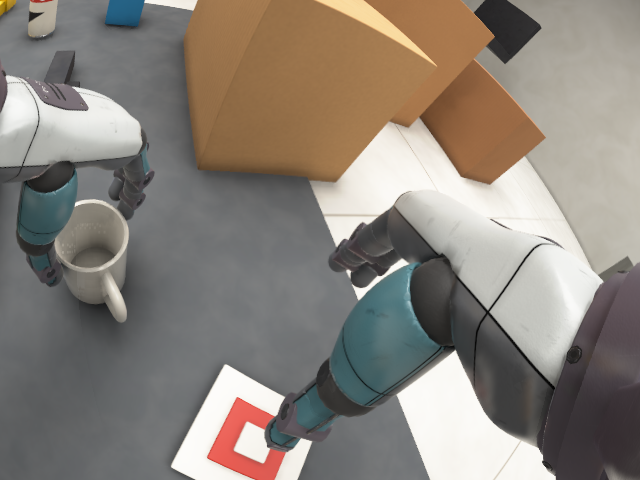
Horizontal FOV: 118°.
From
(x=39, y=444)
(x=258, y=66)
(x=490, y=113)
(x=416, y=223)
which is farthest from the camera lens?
(x=490, y=113)

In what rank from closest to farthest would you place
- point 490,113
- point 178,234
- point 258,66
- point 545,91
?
point 258,66 → point 178,234 → point 490,113 → point 545,91

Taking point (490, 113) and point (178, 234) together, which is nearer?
point (178, 234)

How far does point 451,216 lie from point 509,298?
0.145ft

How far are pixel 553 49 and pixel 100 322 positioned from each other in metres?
3.895

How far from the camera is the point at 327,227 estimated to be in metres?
0.518

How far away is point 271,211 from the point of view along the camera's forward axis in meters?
0.472

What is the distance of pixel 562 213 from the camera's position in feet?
7.862

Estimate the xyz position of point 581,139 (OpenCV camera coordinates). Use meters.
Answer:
(2.528, -0.972, 2.144)

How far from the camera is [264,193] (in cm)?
48.4

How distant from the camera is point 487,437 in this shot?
460 millimetres

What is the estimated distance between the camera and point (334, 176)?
59.1 centimetres

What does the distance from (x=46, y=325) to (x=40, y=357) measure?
0.115ft

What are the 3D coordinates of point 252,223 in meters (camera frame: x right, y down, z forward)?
(-0.097, -0.024, 0.441)

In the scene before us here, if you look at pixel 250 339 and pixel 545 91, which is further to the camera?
pixel 545 91

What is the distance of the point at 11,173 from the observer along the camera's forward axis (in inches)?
3.62

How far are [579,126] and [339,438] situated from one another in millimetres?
3368

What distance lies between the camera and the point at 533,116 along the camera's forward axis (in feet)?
8.285

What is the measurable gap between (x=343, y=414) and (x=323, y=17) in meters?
0.365

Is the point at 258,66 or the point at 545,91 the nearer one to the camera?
the point at 258,66

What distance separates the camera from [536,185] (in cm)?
213.2

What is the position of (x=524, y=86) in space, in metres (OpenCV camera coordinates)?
(2.189, -1.643, 2.541)

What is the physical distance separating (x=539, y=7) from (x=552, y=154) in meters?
1.754
